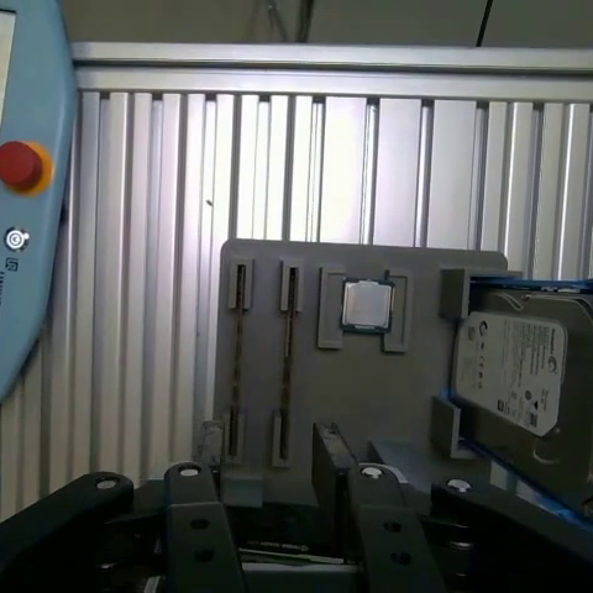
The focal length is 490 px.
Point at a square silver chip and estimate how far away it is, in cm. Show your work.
Location: (367, 304)
Endpoints: (365, 332), (369, 281)
Size in pixels = √((369 − 365)² + (332 − 281)²) = 51 px
Real size ≈ 3.6 cm
Depth = focal length × real size / size in pixels = 490 × 3.6 / 51 = 34.6 cm
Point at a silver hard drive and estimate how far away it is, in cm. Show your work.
Location: (529, 370)
Endpoints: (535, 486), (542, 292)
Size in pixels = √((542 − 535)² + (486 − 292)²) = 194 px
Real size ≈ 9.9 cm
Depth = focal length × real size / size in pixels = 490 × 9.9 / 194 = 25.0 cm
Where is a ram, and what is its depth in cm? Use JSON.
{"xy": [287, 358], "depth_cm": 35.2}
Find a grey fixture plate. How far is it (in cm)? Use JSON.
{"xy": [393, 395], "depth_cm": 35.3}
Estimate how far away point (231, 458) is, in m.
0.34
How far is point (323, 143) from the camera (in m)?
0.35
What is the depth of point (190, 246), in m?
0.36
